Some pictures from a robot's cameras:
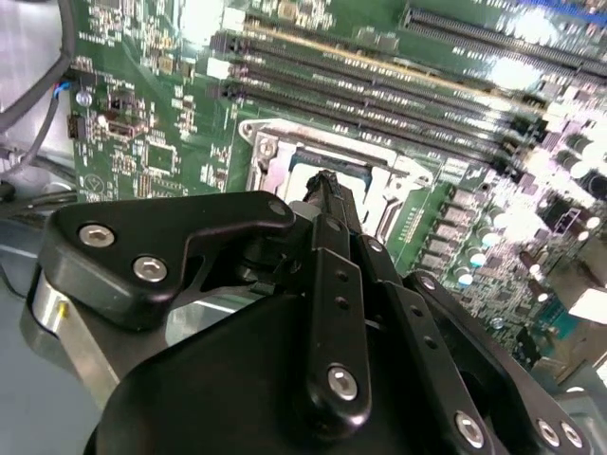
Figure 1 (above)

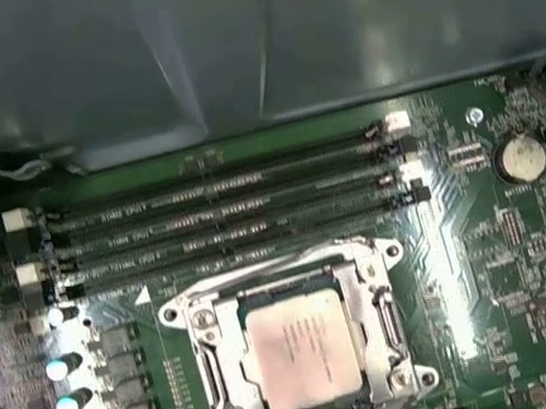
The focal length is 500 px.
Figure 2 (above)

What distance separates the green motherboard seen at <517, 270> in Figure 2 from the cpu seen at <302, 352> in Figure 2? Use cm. roughly 10.1 cm
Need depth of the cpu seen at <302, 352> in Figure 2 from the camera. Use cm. roughly 19.6 cm
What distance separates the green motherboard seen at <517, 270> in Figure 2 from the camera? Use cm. roughly 21.0 cm
